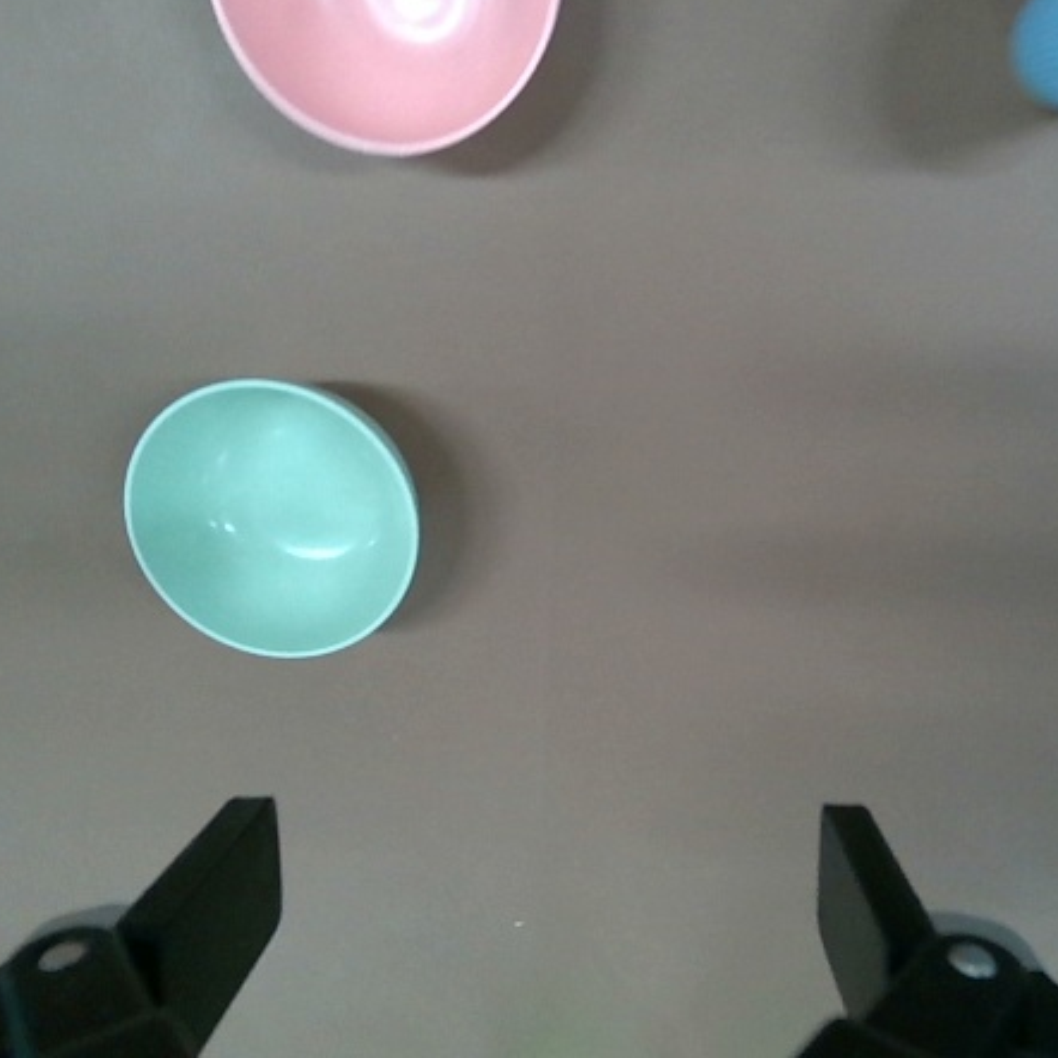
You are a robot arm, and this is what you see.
- depth of the green bowl @ <269, 496> (centimeters): 46
- the green bowl @ <269, 496> breadth (centimeters): 13
- the pink bowl @ <391, 27> distance from viewpoint (centimeters): 40
